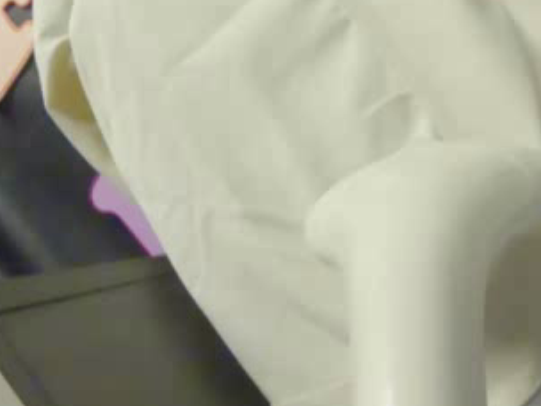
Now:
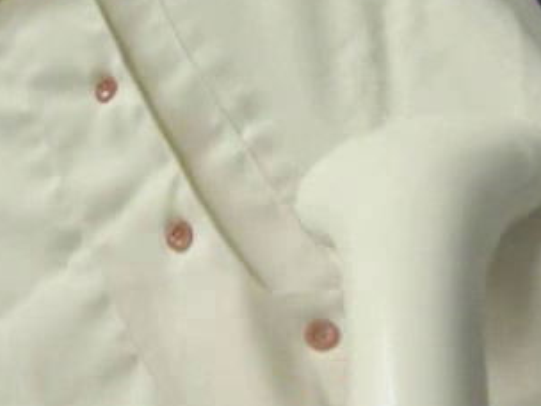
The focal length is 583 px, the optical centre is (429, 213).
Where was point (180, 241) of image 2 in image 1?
out of view
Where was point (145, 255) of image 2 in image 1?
out of view
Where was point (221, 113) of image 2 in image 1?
out of view
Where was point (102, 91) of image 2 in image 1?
out of view
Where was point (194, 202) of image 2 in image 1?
out of view
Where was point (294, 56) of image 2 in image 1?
out of view
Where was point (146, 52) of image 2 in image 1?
out of view
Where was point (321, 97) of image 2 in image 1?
out of view
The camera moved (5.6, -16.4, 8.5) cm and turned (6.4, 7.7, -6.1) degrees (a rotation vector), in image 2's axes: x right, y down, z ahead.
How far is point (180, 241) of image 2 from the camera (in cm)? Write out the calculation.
Match in image 1: out of view, so can't triangulate
Depth ≈ 24.2 cm
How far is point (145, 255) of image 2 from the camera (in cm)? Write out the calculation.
Match in image 1: out of view, so can't triangulate
Depth ≈ 24.2 cm
